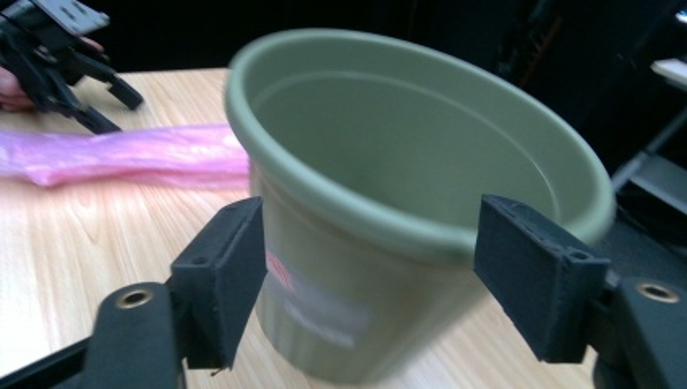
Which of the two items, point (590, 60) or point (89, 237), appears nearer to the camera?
point (89, 237)

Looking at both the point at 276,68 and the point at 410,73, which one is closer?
the point at 276,68

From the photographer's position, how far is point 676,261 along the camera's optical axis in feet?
5.262

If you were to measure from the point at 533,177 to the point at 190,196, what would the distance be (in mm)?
327

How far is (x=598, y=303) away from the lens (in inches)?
2.62

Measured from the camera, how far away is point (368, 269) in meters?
0.155

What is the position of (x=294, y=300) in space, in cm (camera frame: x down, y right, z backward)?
(6.2, -2.8, -20.7)

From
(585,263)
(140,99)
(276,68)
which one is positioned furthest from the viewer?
(140,99)

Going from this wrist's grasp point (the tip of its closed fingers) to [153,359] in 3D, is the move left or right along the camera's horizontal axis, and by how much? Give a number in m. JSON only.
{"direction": "left", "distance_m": 0.036}

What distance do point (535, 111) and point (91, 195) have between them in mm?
405

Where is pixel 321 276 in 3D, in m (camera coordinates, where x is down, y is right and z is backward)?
(0.040, -0.010, -0.175)

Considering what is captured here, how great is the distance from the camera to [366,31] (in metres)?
1.537

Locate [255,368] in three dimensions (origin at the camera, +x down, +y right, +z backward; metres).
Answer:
(0.130, -0.065, -0.264)

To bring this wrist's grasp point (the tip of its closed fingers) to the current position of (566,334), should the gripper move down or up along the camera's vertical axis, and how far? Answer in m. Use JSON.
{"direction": "down", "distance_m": 0.020}

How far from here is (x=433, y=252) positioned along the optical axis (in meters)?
0.131

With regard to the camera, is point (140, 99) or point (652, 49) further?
point (652, 49)

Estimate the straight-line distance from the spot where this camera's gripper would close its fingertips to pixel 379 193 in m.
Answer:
0.228

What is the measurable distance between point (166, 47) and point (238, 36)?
0.274 metres

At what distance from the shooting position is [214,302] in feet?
0.221

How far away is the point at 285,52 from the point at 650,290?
22.9 centimetres

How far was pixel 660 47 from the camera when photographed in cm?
128.8

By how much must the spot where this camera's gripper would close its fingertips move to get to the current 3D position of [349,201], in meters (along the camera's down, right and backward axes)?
(-0.006, -0.006, -0.020)

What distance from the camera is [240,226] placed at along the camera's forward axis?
0.084 metres

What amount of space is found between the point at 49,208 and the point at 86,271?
0.289ft

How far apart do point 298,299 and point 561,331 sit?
0.152 meters

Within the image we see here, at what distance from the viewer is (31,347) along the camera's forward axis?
0.792ft

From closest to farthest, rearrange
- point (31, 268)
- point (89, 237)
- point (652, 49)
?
point (31, 268) → point (89, 237) → point (652, 49)
